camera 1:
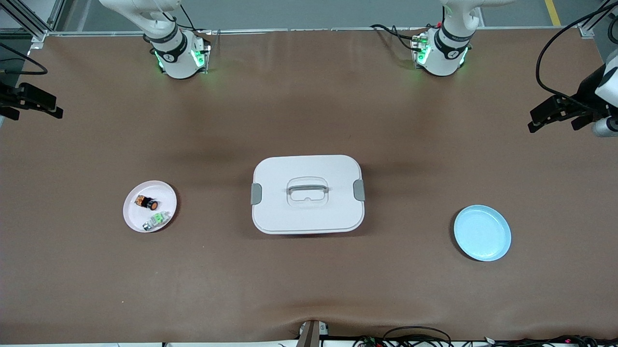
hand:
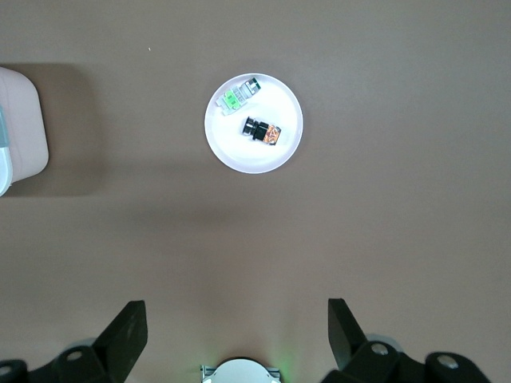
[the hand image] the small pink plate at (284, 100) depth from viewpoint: 0.578 m
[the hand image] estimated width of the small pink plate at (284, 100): 0.185 m
